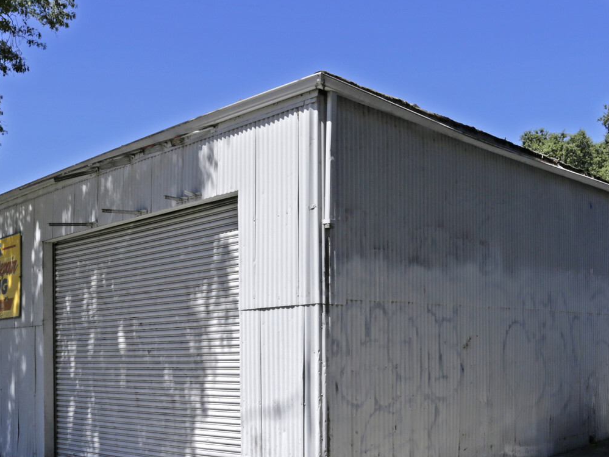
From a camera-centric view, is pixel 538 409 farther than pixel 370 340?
Yes

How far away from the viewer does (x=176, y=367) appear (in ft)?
31.6

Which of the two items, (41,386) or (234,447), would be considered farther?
(41,386)

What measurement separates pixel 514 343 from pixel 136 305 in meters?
5.24

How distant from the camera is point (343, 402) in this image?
7872 millimetres

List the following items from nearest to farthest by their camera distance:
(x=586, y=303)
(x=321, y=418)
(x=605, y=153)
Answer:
(x=321, y=418) < (x=586, y=303) < (x=605, y=153)

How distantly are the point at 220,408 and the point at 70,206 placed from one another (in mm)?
4521

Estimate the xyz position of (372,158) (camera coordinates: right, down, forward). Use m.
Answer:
(0.73, -0.75, 8.70)

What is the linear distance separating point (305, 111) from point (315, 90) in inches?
9.8

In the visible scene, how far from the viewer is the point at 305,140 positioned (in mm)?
8168

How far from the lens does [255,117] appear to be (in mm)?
8737

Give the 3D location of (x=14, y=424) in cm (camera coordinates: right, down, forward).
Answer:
(-484, 327, 1231)

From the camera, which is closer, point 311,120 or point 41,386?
point 311,120

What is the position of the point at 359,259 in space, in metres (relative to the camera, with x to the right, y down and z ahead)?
(0.58, 0.34, 8.35)

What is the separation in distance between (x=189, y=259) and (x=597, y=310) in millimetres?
7202

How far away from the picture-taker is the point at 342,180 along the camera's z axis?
8.26m

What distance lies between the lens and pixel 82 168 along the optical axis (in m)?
11.2

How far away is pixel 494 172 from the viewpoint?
10.9m

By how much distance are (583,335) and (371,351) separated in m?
5.66

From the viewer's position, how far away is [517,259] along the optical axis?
11165mm

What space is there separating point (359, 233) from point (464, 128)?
9.04 ft

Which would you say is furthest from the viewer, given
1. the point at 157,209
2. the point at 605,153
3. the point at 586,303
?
the point at 605,153

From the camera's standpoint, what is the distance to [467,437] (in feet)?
31.6
